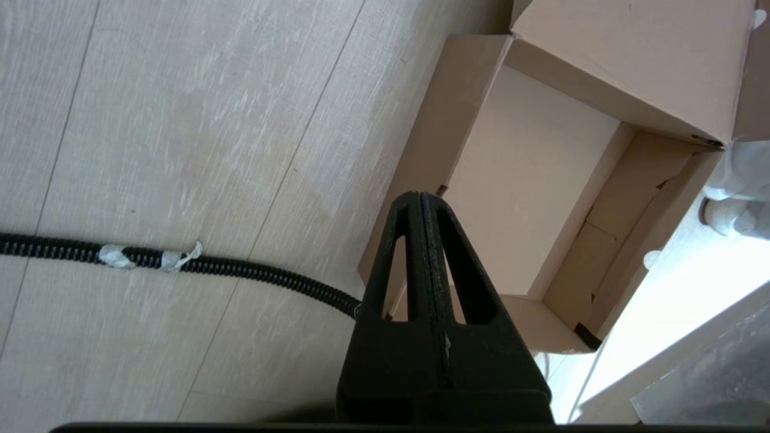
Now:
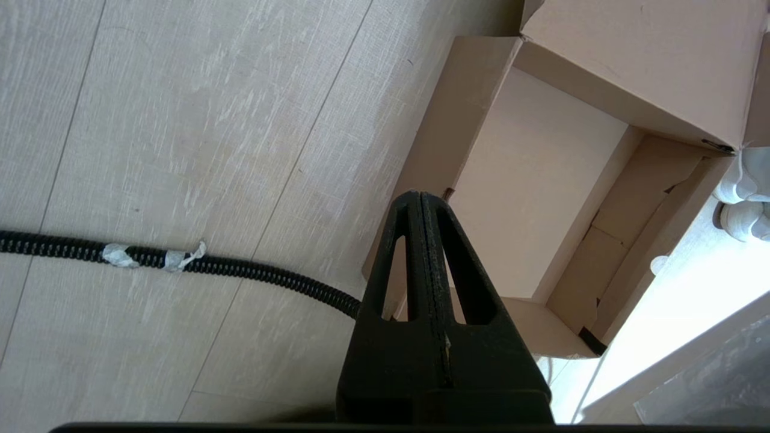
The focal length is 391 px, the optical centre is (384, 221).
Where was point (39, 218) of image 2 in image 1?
[35, 219]
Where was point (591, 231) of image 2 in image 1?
[585, 227]
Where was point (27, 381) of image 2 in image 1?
[24, 383]
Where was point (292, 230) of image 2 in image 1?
[287, 229]
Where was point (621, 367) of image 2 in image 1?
[617, 362]
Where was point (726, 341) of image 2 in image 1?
[721, 335]
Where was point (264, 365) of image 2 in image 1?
[262, 365]
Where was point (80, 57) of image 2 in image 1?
[75, 59]
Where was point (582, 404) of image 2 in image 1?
[580, 400]
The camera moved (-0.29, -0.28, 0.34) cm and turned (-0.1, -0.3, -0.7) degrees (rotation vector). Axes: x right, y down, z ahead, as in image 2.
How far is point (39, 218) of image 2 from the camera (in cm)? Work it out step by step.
In image 1: (35, 219)
Lens distortion: small
Corrected for the turn = (35, 219) rotated by (0.1, 0.3, 0.7) degrees = (39, 214)
Parallax in y = 214 - 218 = -4 px, too small to triangulate
Depth ≈ 37.3 cm
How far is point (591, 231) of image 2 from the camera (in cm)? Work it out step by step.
In image 1: (585, 227)
Lens distortion: small
Corrected for the turn = (585, 227) rotated by (0.1, 0.3, 0.7) degrees = (588, 229)
Parallax in x = 588 - 591 = -3 px, too small to triangulate
Depth ≈ 57.3 cm
